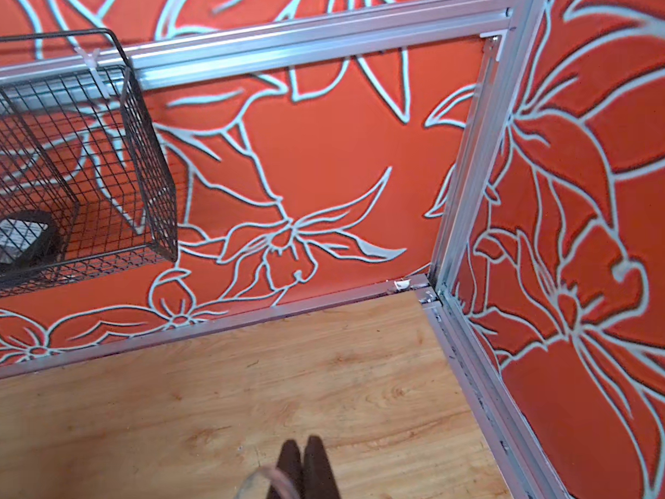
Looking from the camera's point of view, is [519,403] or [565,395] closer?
[565,395]

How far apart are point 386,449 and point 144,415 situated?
1.112 feet

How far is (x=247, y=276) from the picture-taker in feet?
1.913

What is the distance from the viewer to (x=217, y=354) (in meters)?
0.562

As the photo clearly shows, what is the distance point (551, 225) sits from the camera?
421 mm

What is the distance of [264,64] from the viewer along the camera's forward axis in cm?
35.0

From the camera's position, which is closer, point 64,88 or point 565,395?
point 64,88

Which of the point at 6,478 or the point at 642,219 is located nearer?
the point at 642,219

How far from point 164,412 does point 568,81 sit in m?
0.605

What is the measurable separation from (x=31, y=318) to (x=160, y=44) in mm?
450

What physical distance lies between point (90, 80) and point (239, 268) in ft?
1.023

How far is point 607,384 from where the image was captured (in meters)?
0.390

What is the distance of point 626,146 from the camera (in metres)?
0.320

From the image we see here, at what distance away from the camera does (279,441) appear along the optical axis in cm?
47.9

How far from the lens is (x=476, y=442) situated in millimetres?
480

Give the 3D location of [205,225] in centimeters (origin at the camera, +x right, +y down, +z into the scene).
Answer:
(-17.9, -3.2, 49.7)

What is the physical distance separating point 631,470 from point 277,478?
454 millimetres

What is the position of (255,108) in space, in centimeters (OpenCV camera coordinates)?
(-8.9, -14.9, 40.7)

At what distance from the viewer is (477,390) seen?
546mm

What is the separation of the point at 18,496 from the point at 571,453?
69.1 cm

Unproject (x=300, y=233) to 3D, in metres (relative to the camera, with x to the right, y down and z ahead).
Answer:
(-0.051, -0.023, 0.550)
